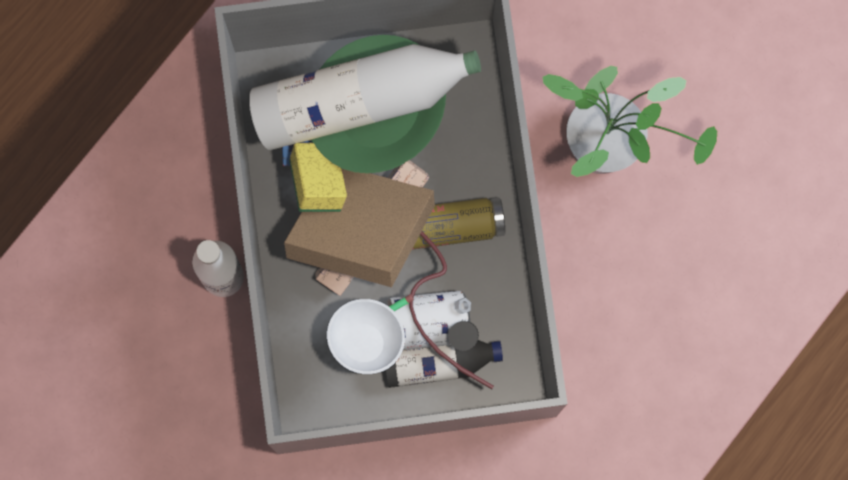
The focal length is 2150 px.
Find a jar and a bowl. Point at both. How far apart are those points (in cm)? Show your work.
Jar: at (464, 222), depth ~ 305.4 cm
Bowl: at (366, 336), depth ~ 296.1 cm
Difference across the image ~ 20.8 cm
Depth difference = 305.4 - 296.1 = 9.3 cm
Distance = sqrt(difference across the image**2 + depth difference**2) = sqrt(20.8**2 + 9.3**2) = 22.8 cm
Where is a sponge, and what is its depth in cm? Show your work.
Pixel: (316, 180)
Opposite edges: (311, 143), (324, 211)
Apparent span = sqrt((324 - 311)**2 + (211 - 143)**2) = 69 px
True span ~ 9.9 cm
Depth = focal length * true span / apparent span = 2150 * 9.9 / 69 = 308.5 cm
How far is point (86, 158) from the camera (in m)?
3.129
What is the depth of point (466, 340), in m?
2.951
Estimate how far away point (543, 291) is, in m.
2.891
